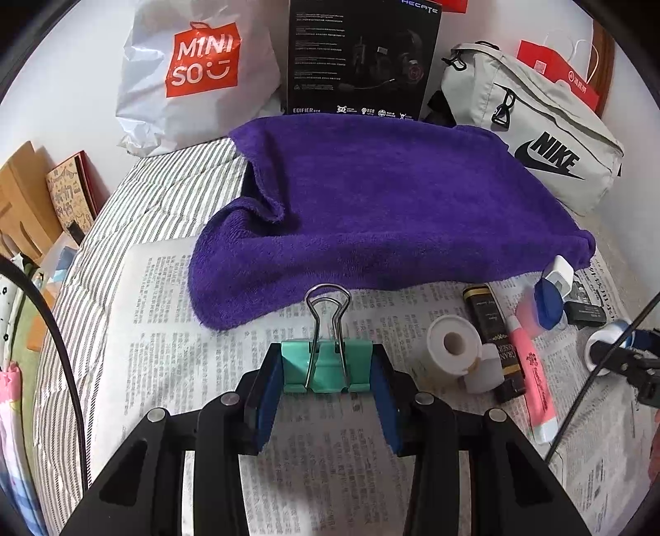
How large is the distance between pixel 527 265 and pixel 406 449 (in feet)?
0.605

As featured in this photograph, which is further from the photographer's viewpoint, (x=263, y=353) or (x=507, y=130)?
(x=507, y=130)

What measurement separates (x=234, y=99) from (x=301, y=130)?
10.0 centimetres

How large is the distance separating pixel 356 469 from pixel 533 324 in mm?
136

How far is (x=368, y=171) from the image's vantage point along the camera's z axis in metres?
0.223

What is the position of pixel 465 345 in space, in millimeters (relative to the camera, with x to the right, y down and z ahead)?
(65, 27, 103)

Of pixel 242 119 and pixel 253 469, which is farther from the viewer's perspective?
pixel 242 119

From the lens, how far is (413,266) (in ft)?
0.456

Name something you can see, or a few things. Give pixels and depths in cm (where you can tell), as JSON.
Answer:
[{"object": "white tape roll", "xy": [454, 342], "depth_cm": 10.7}, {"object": "black headset box", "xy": [363, 58]}, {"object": "teal binder clip", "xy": [297, 363], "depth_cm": 11.0}, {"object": "black-and-gold box", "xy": [491, 330], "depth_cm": 12.9}, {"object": "Miniso bag", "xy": [198, 70]}, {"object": "newspaper", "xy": [165, 330], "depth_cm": 12.6}]

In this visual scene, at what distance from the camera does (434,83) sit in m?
0.324

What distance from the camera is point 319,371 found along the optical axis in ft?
0.362

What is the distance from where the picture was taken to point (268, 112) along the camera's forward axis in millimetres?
291

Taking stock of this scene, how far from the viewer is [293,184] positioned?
8.04 inches

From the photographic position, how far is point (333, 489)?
87 mm

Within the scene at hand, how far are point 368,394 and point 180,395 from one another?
97 mm

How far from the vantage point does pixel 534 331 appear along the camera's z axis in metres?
0.121

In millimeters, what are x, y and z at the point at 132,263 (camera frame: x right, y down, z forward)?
(-147, -17, 151)

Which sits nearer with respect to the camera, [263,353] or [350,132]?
[263,353]
